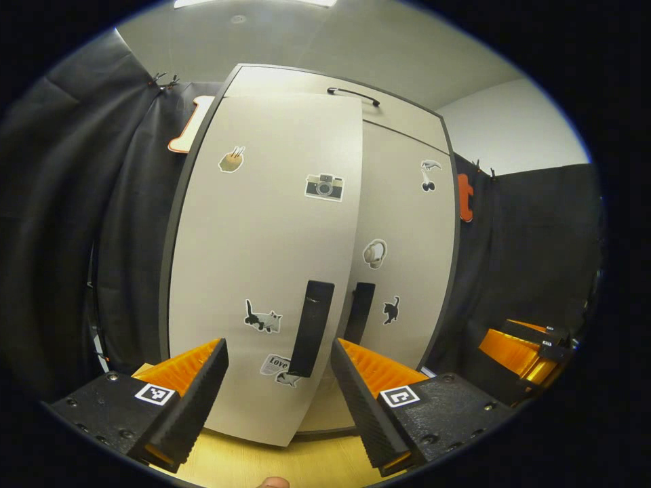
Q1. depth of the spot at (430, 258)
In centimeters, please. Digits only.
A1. 34.1

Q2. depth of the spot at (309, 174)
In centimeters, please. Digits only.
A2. 23.7

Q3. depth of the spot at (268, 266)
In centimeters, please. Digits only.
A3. 22.9

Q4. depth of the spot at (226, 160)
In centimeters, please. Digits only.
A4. 24.2

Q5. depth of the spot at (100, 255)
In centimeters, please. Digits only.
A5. 38.9

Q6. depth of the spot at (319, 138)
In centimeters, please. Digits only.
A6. 24.1

